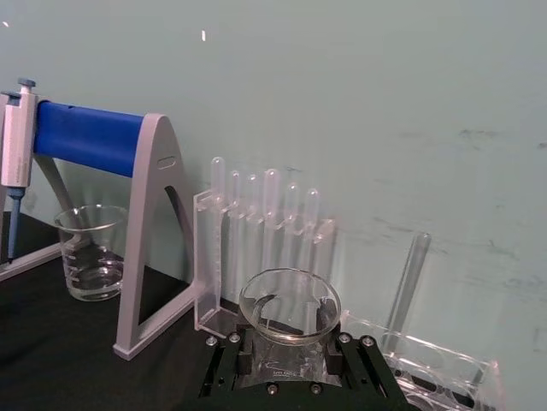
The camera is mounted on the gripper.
Distance (the surface at 375,157, the surface at 396,187)	3.7 cm
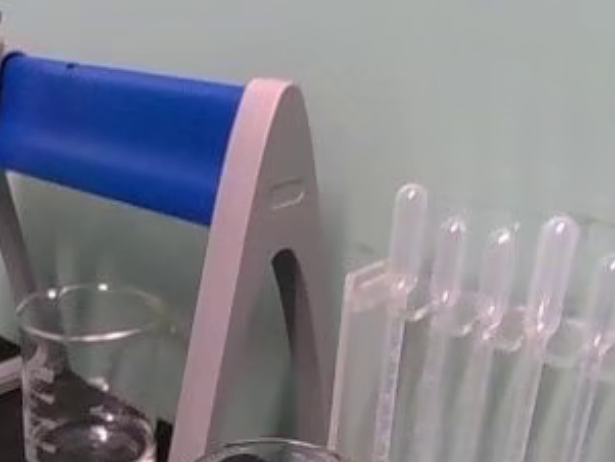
Distance (the surface at 156,48, the surface at 587,15)	27.3 cm
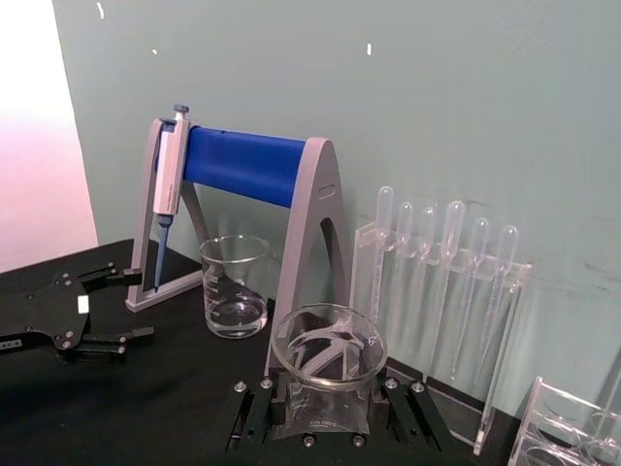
Distance (the surface at 303,145, the surface at 604,327)	31.4 cm
